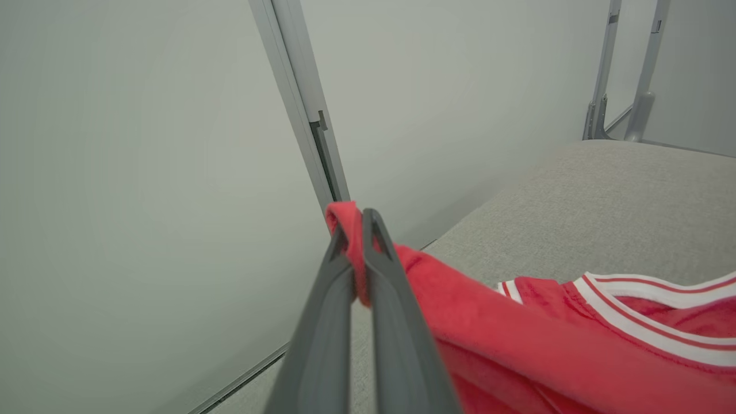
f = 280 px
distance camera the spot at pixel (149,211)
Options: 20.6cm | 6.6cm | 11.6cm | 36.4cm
36.4cm
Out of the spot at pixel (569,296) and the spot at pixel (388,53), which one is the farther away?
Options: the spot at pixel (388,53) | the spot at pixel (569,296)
the spot at pixel (388,53)
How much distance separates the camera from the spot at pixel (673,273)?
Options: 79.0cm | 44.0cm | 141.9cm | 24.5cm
24.5cm
